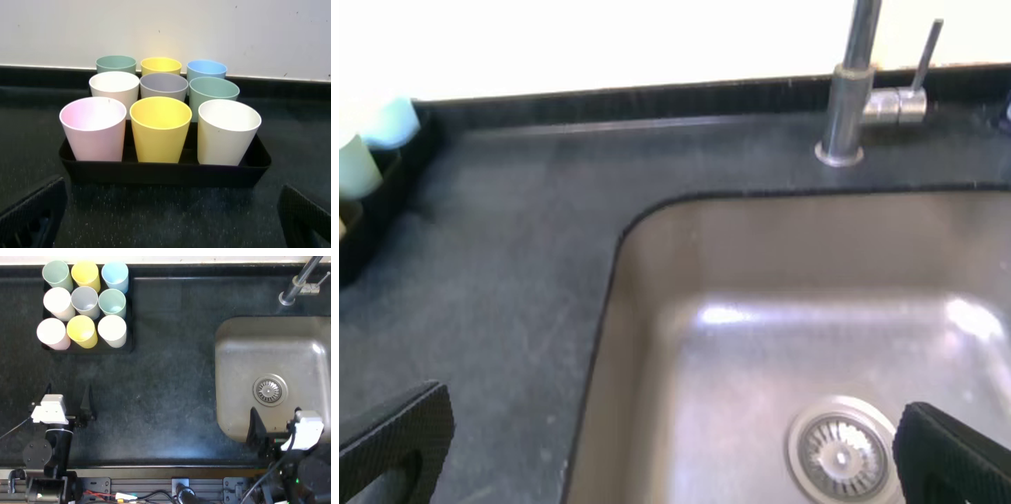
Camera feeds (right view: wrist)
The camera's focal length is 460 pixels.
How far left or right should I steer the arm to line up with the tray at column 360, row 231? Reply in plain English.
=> I'd say 302 millimetres to the left.
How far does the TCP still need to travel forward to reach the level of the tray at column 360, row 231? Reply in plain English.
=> About 268 millimetres.
